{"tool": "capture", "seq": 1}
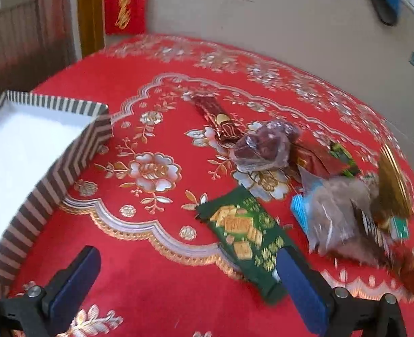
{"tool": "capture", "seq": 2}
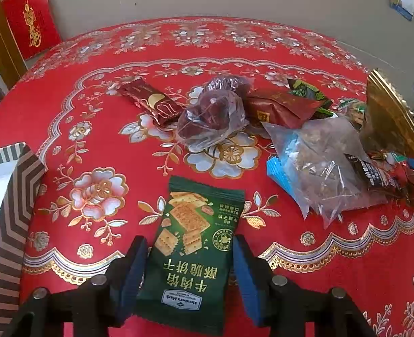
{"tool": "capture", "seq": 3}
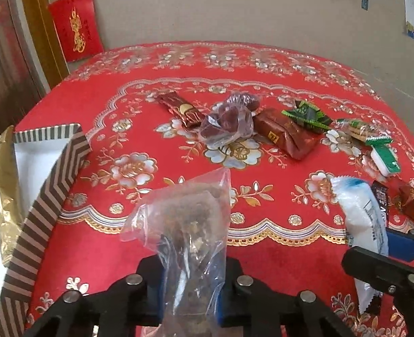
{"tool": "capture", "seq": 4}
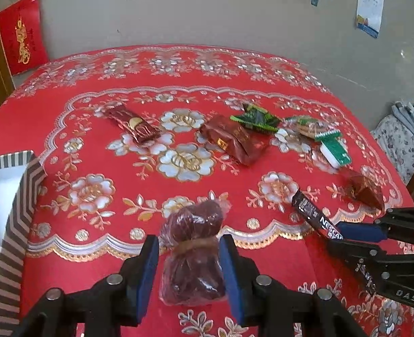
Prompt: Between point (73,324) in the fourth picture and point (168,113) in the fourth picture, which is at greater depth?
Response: point (168,113) in the fourth picture

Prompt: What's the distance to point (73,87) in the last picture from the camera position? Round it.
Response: 0.31m

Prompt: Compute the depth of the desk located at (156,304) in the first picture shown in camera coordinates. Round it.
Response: 0.11m

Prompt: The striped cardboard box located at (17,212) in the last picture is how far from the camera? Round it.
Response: 0.12m

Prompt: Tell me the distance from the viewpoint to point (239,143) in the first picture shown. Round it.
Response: 0.19m

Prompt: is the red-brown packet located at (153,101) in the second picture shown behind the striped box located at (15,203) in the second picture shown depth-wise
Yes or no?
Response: yes

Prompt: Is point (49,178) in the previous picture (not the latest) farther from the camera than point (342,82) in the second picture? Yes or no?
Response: no

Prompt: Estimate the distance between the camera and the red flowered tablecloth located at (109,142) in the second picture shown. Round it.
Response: 0.17m

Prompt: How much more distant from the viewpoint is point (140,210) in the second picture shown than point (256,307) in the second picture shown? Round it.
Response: 0.07m

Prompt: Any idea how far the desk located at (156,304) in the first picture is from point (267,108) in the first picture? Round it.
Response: 0.29m

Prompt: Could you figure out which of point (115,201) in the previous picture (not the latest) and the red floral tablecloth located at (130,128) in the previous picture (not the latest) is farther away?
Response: the red floral tablecloth located at (130,128) in the previous picture (not the latest)

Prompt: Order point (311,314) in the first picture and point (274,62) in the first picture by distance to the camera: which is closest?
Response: point (311,314) in the first picture

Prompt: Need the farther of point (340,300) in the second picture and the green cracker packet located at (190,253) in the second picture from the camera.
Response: the green cracker packet located at (190,253) in the second picture

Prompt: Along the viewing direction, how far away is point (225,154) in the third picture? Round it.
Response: 0.21m

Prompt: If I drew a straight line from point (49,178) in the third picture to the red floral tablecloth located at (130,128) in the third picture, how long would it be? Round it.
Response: 0.12m

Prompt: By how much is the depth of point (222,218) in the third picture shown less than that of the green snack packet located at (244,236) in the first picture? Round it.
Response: 0.04m

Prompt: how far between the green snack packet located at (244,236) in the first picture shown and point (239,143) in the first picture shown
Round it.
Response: 0.09m

